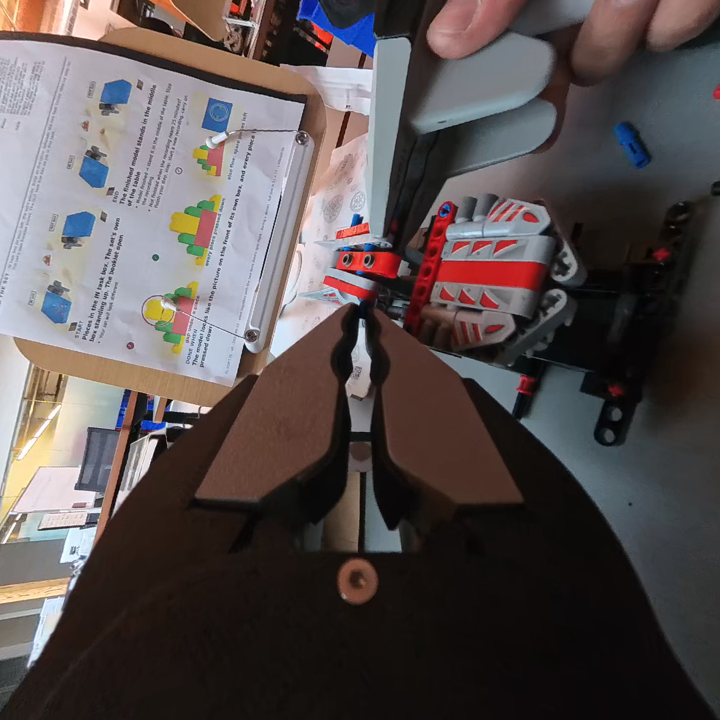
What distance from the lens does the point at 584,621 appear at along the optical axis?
0.157 feet

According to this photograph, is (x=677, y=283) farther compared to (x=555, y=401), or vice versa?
(x=555, y=401)

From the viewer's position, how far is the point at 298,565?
53mm

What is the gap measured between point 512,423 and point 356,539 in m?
0.201

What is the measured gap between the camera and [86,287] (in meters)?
0.315

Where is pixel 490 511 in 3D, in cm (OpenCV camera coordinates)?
(2.5, 2.8, 6.5)

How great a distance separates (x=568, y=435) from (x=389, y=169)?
131 mm

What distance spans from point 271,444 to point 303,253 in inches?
13.09

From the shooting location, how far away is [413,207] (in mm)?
140

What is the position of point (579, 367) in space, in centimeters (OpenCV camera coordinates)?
(8.2, 0.2, 12.6)

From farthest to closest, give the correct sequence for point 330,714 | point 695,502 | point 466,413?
point 695,502 → point 466,413 → point 330,714

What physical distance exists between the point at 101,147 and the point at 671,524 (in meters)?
0.478

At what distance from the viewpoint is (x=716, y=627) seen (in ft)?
0.339

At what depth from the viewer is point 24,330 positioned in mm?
313

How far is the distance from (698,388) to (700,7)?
0.120 m

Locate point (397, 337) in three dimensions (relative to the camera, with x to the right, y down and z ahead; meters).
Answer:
(0.012, -0.008, 0.111)

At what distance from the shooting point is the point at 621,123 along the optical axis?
0.466 ft

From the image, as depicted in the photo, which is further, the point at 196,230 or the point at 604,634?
the point at 196,230

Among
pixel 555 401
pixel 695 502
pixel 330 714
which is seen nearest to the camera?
pixel 330 714

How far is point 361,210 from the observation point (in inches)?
11.89

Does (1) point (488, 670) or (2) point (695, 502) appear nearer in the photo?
(1) point (488, 670)

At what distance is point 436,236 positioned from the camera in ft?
0.429

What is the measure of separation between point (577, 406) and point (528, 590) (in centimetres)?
11.7
